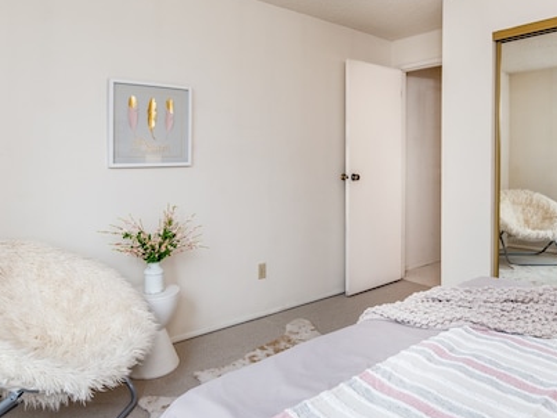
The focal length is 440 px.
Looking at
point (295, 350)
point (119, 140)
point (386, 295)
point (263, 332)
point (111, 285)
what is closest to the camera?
point (295, 350)

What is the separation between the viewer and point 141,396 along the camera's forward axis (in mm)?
2320

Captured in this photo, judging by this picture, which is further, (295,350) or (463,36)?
(463,36)

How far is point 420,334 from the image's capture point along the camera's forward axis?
142cm

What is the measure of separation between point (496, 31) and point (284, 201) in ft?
6.45

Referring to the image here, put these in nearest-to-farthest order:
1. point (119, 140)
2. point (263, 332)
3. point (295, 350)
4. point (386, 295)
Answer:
point (295, 350), point (119, 140), point (263, 332), point (386, 295)

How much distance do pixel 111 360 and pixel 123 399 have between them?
0.59m

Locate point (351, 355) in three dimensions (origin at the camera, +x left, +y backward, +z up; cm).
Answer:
(-21, -130, -42)

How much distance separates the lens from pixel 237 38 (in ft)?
10.4

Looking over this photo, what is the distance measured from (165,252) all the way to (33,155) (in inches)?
34.9

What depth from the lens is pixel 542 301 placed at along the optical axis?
161 centimetres

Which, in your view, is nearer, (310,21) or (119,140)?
(119,140)

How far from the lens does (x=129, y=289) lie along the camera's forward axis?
2.25m

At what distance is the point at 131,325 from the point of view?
205 cm

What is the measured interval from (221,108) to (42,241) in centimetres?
144

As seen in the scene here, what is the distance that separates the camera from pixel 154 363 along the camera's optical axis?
8.40ft

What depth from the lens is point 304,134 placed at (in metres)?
3.67

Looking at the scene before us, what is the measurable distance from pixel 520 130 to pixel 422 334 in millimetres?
2159

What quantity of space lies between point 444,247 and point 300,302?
4.12 ft

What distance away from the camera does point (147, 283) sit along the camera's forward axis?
2.59 m

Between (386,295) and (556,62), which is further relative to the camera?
(386,295)

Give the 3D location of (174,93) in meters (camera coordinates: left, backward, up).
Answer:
(0.69, -2.88, 0.77)

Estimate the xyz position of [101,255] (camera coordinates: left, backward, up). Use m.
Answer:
(1.06, -2.68, -0.27)
